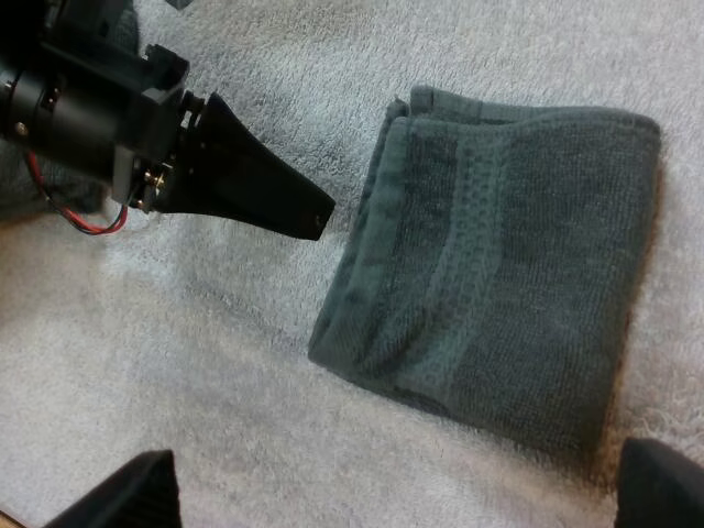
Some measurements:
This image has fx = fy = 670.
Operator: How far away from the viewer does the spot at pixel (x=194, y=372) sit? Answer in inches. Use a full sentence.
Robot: The spot at pixel (x=194, y=372) is at a depth of 15.5 inches.
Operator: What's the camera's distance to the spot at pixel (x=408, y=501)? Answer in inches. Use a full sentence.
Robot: The spot at pixel (x=408, y=501) sits 12.7 inches from the camera.
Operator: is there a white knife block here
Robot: nope
